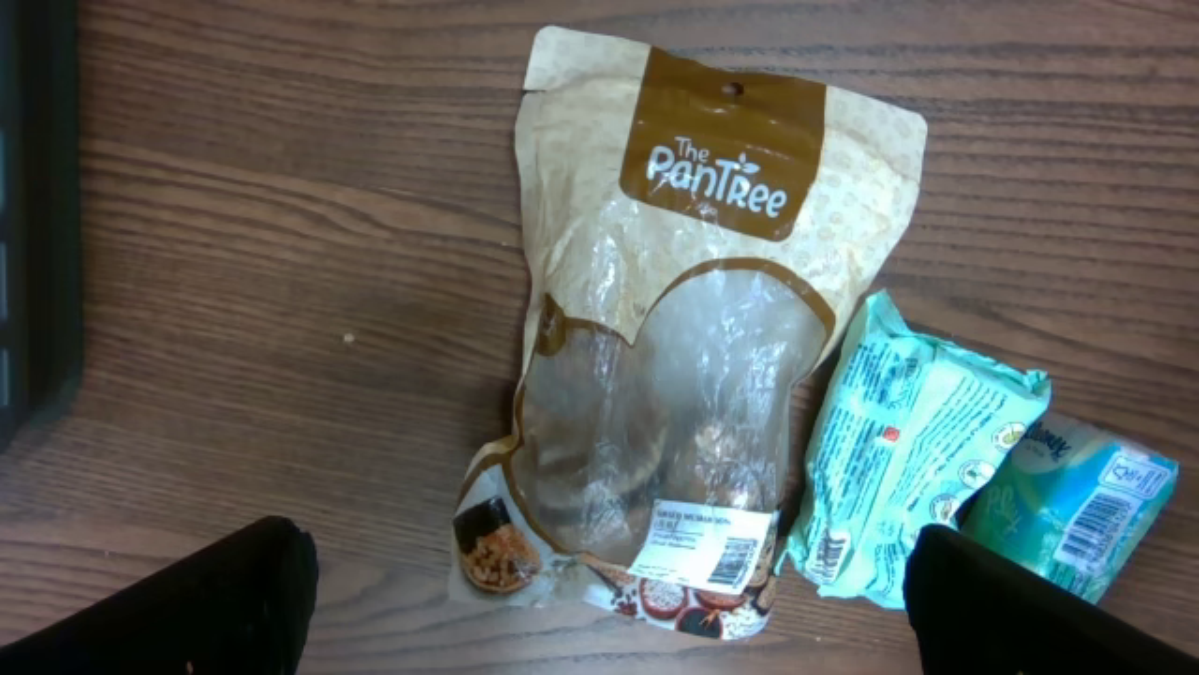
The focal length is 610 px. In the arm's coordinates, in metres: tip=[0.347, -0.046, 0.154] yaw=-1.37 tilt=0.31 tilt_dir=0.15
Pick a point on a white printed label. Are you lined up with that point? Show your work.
White printed label: pixel (701, 550)
Spot straight below the gripper: (593, 384)
Gap right in the image ≈ 0.041 m
Gap up in the image ≈ -0.064 m
Image right, in the arm's axes = (cos(yaw), sin(yaw)) = (cos(-1.37), sin(-1.37)) = (0.199, -0.980)
Image up, in the arm's axes = (-sin(yaw), cos(yaw)) = (0.980, 0.199)
Move = gap right * image right + gap up * image up = 0.041 * (0.199, -0.980) + (-0.064) * (0.980, 0.199) = (-0.055, -0.053) m
Target = tip + move = (0.347, -0.046) + (-0.055, -0.053) = (0.292, -0.099) m
Length of the move = sqrt((-0.055)^2 + (-0.053)^2) = 0.076 m
Lined up (within 0.02 m)? 0.076 >= 0.02, so no
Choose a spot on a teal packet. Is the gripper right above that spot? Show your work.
Teal packet: pixel (930, 409)
Spot straight below the gripper: (593, 384)
Gap right in the image ≈ 0.125 m
Gap up in the image ≈ -0.010 m
Image right, in the arm's axes = (cos(yaw), sin(yaw)) = (cos(-1.37), sin(-1.37)) = (0.199, -0.980)
Image up, in the arm's axes = (-sin(yaw), cos(yaw)) = (0.980, 0.199)
Move = gap right * image right + gap up * image up = 0.125 * (0.199, -0.980) + (-0.010) * (0.980, 0.199) = (0.015, -0.124) m
Target = tip + move = (0.347, -0.046) + (0.015, -0.124) = (0.362, -0.170) m
Length of the move = sqrt(0.015^2 + (-0.124)^2) = 0.125 m
Lined up (within 0.02 m)? 0.125 >= 0.02, so no
